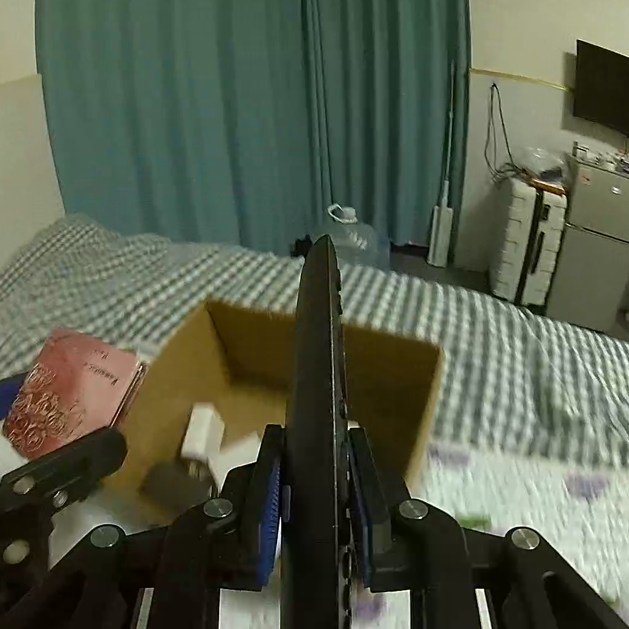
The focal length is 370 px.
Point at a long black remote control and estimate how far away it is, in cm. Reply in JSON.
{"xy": [318, 418], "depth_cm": 10.8}
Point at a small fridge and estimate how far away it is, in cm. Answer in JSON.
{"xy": [599, 249], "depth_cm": 128.9}
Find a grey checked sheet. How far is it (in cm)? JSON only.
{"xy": [527, 346], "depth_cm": 40.2}
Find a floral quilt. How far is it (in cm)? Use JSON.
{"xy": [587, 515], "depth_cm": 23.9}
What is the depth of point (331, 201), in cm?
224.2
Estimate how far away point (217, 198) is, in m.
1.453
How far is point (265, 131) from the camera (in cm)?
162.2
